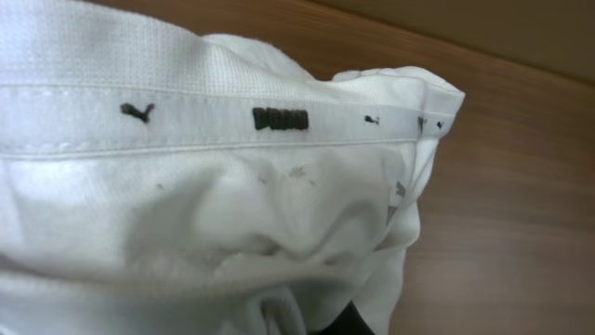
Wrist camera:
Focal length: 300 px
Who's farther from the camera here, the point at 526,108 or the point at 367,57?
My answer is the point at 526,108.

Quick one: depth of the point at 533,34? Give it in cm.
I'd say 39.0 cm.

Distance between the point at 285,45 and the point at 476,269 please
Give it in cm.
Roughly 32.9 cm.

distance from camera to the point at 285,45? Give it in cm.
I'd estimate 32.7 cm.

How far is the point at 481,193 from me, looking through this camera? Give it in cm.
36.3 cm.

What distance separates the point at 305,59 from the point at 526,108? Give it in cm.
Roughly 32.4 cm.

Work out how far the point at 481,193 is from the point at 367,57. Give it in cm.
21.3 cm

How far off is the point at 305,59 from whoever took this picture? Give it in cm.
Its depth is about 33.0 cm.

